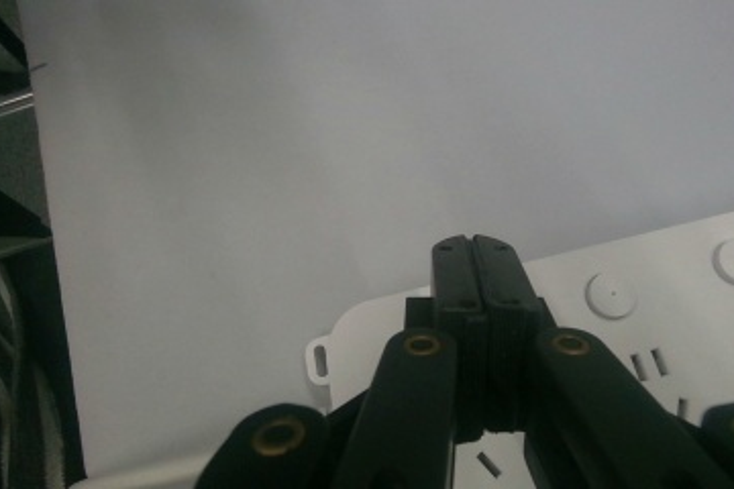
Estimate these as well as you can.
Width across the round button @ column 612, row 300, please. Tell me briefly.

Roughly 1.4 centimetres.

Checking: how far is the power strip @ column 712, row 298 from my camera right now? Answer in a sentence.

I'd estimate 13.6 centimetres.

